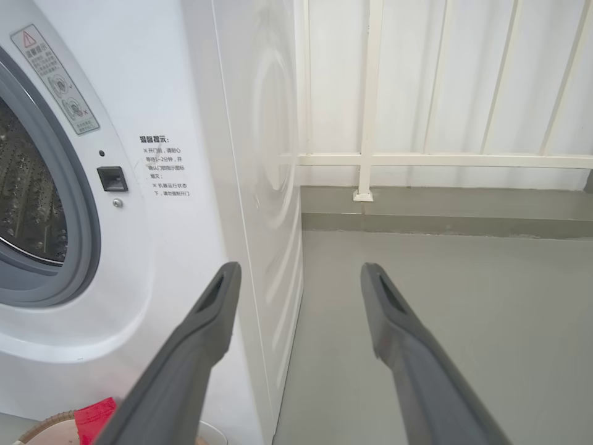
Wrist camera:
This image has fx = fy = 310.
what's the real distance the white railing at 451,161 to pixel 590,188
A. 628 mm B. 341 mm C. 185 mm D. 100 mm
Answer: A
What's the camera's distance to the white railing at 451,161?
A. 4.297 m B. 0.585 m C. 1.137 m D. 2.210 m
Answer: C
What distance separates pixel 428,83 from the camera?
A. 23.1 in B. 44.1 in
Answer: B
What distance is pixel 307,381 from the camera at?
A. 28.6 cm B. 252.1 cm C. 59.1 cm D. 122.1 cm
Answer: C
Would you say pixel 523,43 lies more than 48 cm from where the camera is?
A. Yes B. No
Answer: A
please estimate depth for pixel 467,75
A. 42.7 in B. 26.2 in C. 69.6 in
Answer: A
